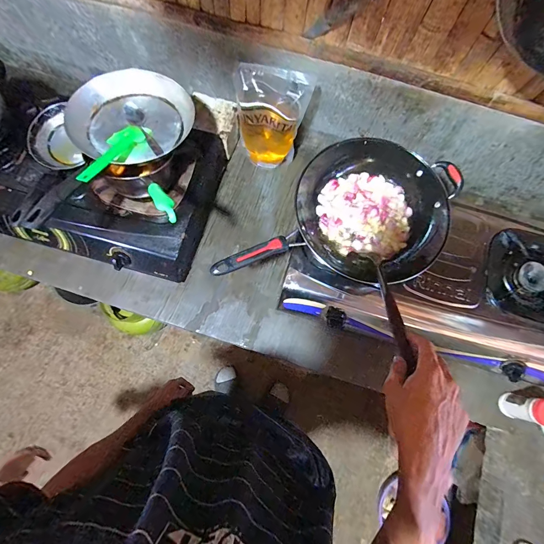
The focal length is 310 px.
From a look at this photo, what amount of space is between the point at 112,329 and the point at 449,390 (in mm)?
1391

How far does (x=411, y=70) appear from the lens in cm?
60.2

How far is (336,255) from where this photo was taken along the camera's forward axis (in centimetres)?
66.6

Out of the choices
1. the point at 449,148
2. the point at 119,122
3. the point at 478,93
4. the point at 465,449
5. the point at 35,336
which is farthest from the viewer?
the point at 35,336

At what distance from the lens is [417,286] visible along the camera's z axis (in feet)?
2.269

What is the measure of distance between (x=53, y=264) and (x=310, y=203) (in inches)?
26.03

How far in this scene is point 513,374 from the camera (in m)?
0.690

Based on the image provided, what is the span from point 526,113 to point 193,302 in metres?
0.816

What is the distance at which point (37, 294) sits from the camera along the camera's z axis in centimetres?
138.2

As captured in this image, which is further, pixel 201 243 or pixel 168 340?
pixel 168 340

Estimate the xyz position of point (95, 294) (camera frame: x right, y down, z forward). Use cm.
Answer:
(-45.4, 5.8, 80.1)

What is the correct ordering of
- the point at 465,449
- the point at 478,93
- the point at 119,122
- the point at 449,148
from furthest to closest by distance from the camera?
the point at 465,449, the point at 449,148, the point at 119,122, the point at 478,93

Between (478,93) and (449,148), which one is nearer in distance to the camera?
(478,93)

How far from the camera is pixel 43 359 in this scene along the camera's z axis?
1304 millimetres

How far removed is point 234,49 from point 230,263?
480 mm

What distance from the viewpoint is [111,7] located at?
64.4 cm

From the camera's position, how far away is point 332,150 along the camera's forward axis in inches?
25.89

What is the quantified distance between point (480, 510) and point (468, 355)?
1.229 feet

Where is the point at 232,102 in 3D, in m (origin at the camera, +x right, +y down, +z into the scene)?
(-0.102, -0.438, 0.805)

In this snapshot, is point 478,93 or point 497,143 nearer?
point 478,93

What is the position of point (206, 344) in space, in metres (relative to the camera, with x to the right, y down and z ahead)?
(-0.296, 0.326, 1.399)

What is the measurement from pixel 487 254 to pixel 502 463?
1.624ft

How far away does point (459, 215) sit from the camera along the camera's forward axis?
75.5cm
